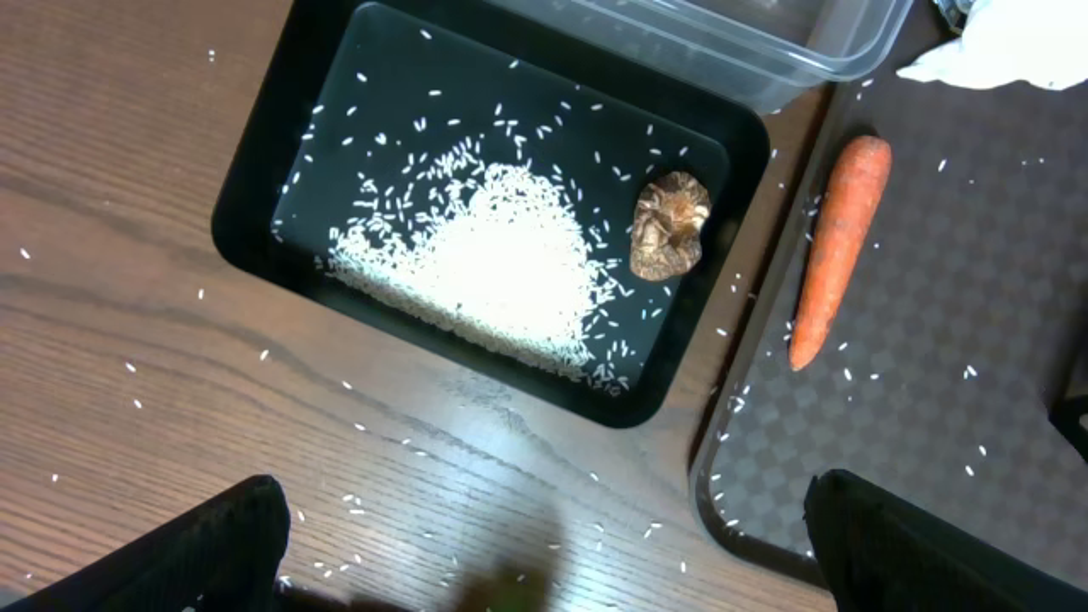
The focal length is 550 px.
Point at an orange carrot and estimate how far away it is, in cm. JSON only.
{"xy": [862, 167], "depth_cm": 30.1}
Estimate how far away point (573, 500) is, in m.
0.342
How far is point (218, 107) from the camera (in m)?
0.345
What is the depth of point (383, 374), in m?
0.346
